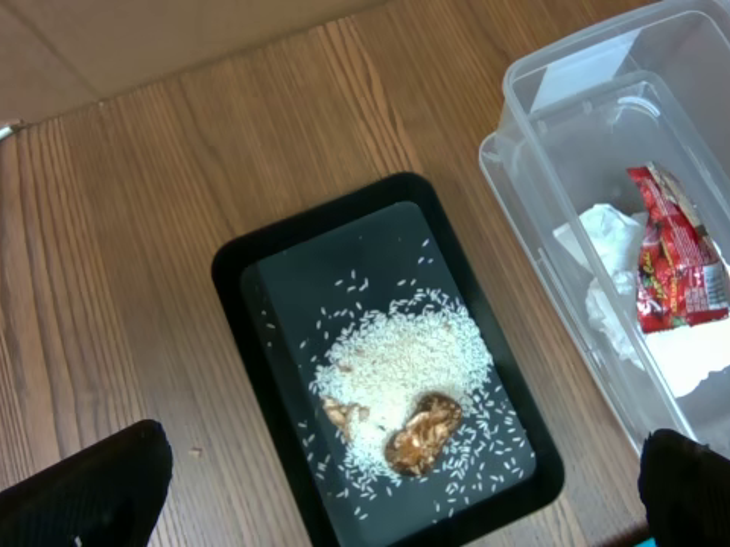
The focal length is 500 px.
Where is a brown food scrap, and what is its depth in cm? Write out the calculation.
Pixel: (417, 442)
Edges: (399, 471), (448, 396)
Span in the image = sqrt((448 - 399)^2 + (471 - 396)^2) = 90 px
True span: about 6.9 cm
Depth = focal length * true span / span in the image = 500 * 6.9 / 90 = 38.3 cm
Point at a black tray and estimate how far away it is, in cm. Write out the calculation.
Pixel: (370, 233)
Edges: (268, 423), (499, 331)
Span in the image = sqrt((499 - 268)^2 + (423 - 331)^2) = 249 px
True span: about 20.0 cm
Depth = focal length * true span / span in the image = 500 * 20.0 / 249 = 40.2 cm
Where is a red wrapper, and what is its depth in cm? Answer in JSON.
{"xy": [688, 295], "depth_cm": 35.9}
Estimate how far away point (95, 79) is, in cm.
41.9
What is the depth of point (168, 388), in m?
0.396
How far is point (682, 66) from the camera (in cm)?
42.1
